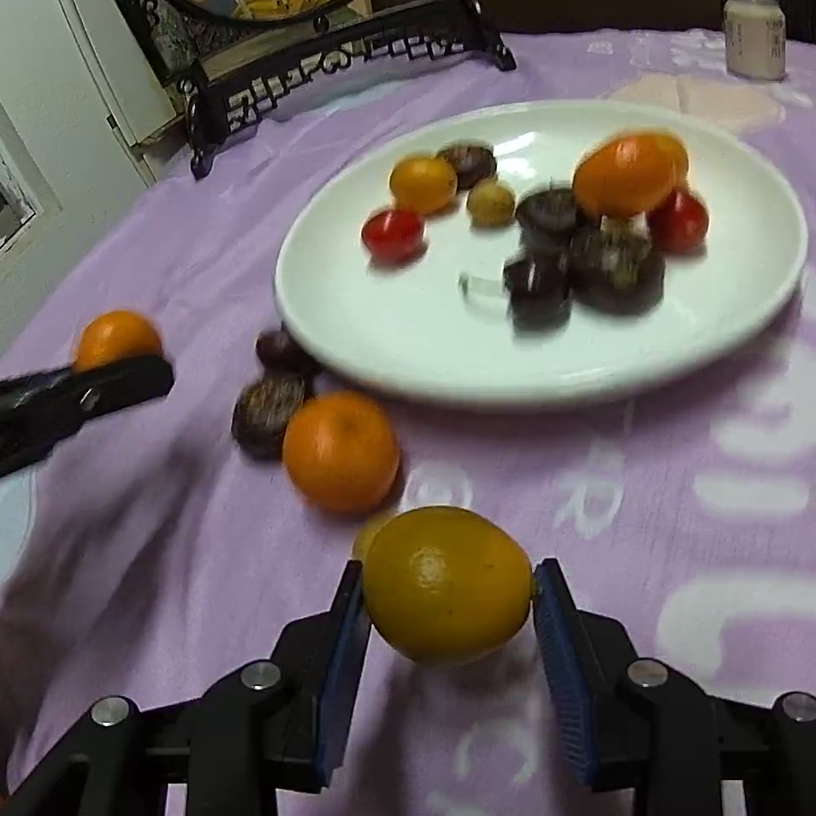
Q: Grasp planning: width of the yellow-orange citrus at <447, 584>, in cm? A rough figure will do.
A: About 4 cm
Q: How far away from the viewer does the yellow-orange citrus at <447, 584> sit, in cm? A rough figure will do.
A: About 10 cm
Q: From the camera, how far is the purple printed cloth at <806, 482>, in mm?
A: About 147 mm
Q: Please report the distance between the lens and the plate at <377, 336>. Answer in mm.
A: About 226 mm
